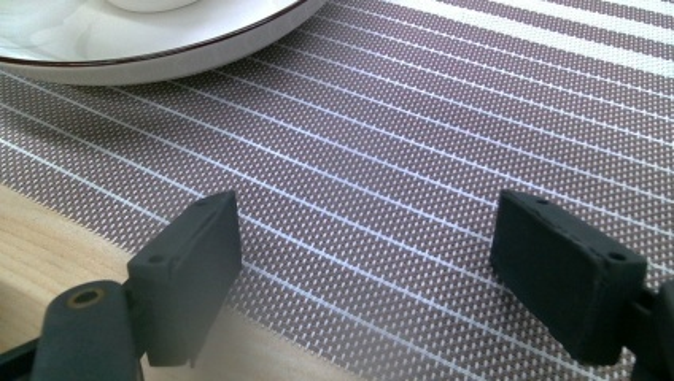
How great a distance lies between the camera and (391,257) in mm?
104

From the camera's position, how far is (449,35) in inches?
6.06

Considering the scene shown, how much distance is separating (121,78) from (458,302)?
0.123 m

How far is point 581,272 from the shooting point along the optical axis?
6.3 centimetres

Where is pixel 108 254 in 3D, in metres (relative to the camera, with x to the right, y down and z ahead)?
(-0.070, 0.020, 0.105)

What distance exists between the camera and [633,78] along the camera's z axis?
0.459 feet

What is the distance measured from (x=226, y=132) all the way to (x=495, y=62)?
11.4cm

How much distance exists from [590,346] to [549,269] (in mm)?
15

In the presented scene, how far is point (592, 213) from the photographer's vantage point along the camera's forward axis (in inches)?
4.35

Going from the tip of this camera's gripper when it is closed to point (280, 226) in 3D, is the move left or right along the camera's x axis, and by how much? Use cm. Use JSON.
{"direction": "left", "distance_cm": 2.6}

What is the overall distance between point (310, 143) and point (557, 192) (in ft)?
0.280

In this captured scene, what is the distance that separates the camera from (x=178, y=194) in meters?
0.115

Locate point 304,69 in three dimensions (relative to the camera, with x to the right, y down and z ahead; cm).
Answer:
(-1.3, -5.0, 14.4)

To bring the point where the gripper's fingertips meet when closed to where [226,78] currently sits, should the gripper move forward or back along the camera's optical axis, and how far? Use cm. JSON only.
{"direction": "forward", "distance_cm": 3.0}

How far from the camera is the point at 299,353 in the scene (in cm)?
9.1

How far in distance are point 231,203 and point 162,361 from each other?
35 mm

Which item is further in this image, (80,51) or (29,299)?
(80,51)

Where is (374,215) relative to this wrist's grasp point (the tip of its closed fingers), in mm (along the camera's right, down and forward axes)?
(3, 2, -1)

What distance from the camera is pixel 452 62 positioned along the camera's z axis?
0.145m

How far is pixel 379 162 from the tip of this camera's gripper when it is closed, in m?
0.019

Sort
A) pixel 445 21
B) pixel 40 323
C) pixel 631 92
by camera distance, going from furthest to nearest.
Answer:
1. pixel 445 21
2. pixel 631 92
3. pixel 40 323

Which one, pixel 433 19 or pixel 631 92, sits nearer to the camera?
pixel 631 92

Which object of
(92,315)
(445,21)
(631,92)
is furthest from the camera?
(445,21)

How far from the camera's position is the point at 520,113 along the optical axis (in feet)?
0.431

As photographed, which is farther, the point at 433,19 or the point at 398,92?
the point at 433,19

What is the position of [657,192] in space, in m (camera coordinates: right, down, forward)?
(0.107, 0.001, 0.114)
